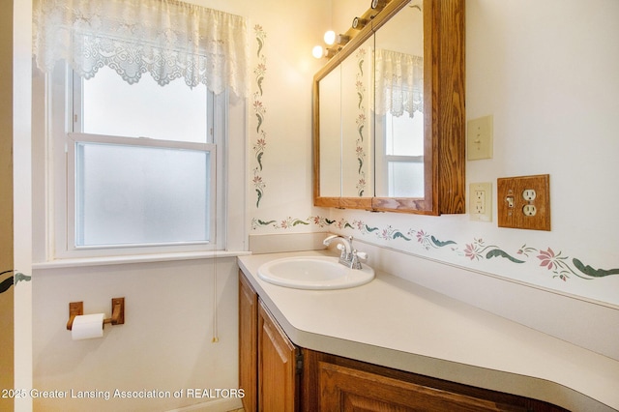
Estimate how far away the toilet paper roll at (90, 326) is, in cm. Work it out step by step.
Edge pixels: (71, 326), (103, 326)
True span ≈ 14.2 cm
Span in pixels = 103 − 71 = 32 px
Focal length ≈ 260 px
Distance from the camera = focal length × true span / span in pixels = 260 × 14.2 / 32 = 115.4 cm
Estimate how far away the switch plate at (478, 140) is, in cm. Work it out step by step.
Edge pixels: (479, 117), (479, 160)
True span ≈ 13.5 cm
Span in pixels = 160 − 117 = 43 px
Distance from the camera = focal length × true span / span in pixels = 260 × 13.5 / 43 = 81.6 cm
